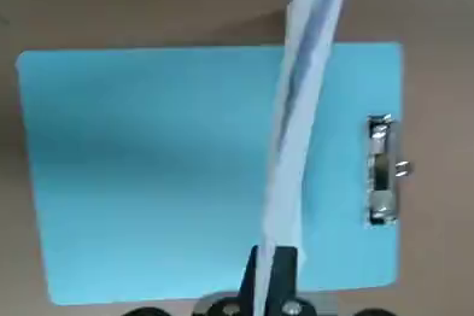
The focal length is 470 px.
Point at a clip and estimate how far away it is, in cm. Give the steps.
Pixel: (380, 169)
Opposite edges: (388, 115), (388, 222)
Size in the image = 222 - 115 = 107 px
Actual size ≈ 9.7 cm
Depth = focal length * actual size / size in the image = 470 * 9.7 / 107 = 42.6 cm
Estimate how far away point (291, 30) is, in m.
0.114
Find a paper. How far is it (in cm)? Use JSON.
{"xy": [311, 64], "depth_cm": 11.1}
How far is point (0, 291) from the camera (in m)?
0.400
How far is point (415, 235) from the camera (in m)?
0.426
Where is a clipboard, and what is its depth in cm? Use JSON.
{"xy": [156, 161], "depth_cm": 38.9}
